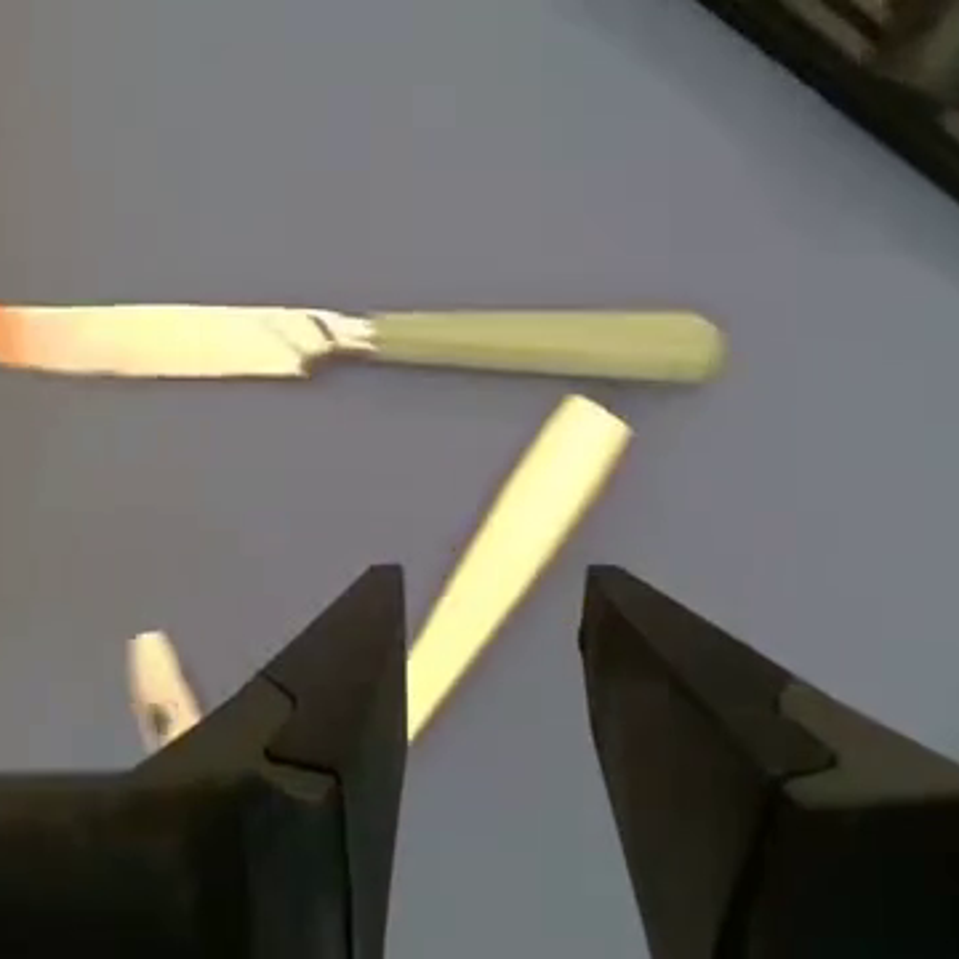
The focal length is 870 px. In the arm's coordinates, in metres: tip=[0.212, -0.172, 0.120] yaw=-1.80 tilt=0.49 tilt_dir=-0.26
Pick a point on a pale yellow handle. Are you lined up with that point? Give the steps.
Pale yellow handle: pixel (512, 558)
Spot straight below the gripper: (440, 603)
Offset right in the image ≈ 0.019 m
Offset up in the image ≈ 0.012 m
Image right, in the arm's axes = (cos(yaw), sin(yaw)) = (cos(-1.80), sin(-1.80)) = (-0.227, -0.974)
Image up, in the arm's axes = (-sin(yaw), cos(yaw)) = (0.974, -0.227)
Move = offset right · image right + offset up · image up = 0.019 · (-0.227, -0.974) + 0.012 · (0.974, -0.227) = (0.007, -0.021) m
New position = tip + move = (0.212, -0.172) + (0.007, -0.021) = (0.219, -0.193) m
Distance to move = √(0.007² + (-0.021)²) = 0.022 m
Lined up (within 0.02 m)? 0.022 ≥ 0.02, so no
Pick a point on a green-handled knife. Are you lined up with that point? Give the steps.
Green-handled knife: pixel (334, 339)
Spot straight below the gripper: (440, 603)
Offset right in the image ≈ -0.029 m
Offset up in the image ≈ 0.071 m
Image right, in the arm's axes = (cos(yaw), sin(yaw)) = (cos(-1.80), sin(-1.80)) = (-0.227, -0.974)
Image up, in the arm's axes = (-sin(yaw), cos(yaw)) = (0.974, -0.227)
Move = offset right · image right + offset up · image up = -0.029 · (-0.227, -0.974) + 0.071 · (0.974, -0.227) = (0.076, 0.012) m
New position = tip + move = (0.212, -0.172) + (0.076, 0.012) = (0.288, -0.160) m
Distance to move = √(0.076² + 0.012²) = 0.077 m
Lined up (within 0.02 m)? 0.077 ≥ 0.02, so no
